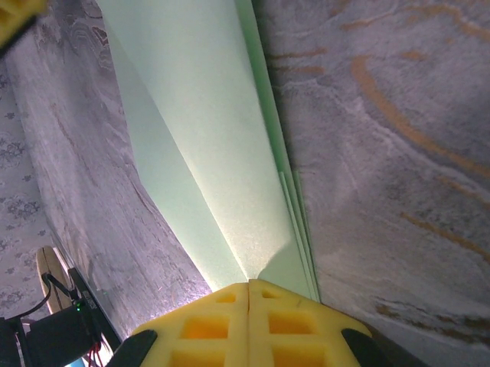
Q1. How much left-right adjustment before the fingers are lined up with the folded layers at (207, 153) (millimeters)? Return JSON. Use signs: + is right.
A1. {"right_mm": -13}

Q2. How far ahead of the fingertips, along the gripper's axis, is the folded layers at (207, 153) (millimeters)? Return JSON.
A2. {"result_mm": 16}

